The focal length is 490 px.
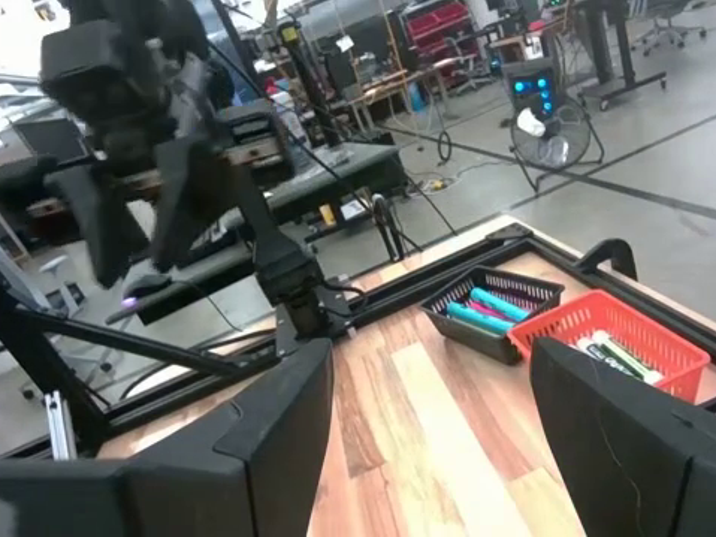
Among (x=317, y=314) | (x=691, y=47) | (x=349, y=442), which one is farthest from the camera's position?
(x=691, y=47)

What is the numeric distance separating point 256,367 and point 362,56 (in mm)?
4162

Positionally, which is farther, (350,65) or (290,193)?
(350,65)

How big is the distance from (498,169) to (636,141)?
105.1 cm

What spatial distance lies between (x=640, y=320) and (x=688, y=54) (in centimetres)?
597.4

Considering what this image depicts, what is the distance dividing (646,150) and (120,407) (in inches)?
137.04

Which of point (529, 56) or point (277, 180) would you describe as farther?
point (529, 56)

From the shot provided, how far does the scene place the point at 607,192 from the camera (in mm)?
2849

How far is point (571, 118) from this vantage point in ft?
10.658

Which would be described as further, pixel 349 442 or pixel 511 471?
pixel 349 442

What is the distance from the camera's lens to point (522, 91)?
4050 millimetres

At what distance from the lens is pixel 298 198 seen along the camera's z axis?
45.33 inches

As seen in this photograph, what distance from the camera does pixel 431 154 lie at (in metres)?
4.669

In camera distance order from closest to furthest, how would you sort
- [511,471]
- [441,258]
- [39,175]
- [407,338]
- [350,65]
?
[39,175], [511,471], [407,338], [441,258], [350,65]

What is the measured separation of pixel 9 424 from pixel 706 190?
167.10 inches

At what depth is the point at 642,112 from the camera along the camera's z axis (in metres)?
3.857

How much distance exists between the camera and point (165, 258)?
27.3 cm

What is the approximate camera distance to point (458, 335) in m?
0.602

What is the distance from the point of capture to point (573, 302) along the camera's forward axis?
0.499 metres

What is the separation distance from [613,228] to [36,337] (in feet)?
8.293

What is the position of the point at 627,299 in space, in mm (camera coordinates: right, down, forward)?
(308, 36, 536)

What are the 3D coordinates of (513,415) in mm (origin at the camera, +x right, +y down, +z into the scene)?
(154, 145, 472)

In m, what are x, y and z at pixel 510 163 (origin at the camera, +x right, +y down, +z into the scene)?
(1.282, -0.879, 4.002)
